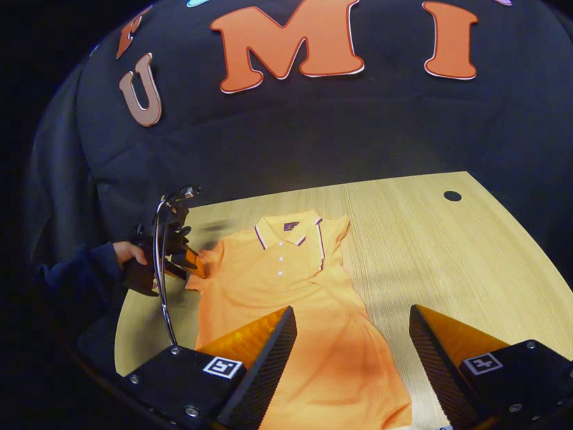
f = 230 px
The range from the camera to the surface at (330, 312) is 32.7 cm.
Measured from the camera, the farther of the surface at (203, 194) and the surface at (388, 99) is the surface at (203, 194).
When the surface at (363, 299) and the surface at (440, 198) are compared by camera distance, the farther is the surface at (440, 198).
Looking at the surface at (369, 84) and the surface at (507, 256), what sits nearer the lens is the surface at (507, 256).
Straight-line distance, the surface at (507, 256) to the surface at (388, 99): 50.7 cm.
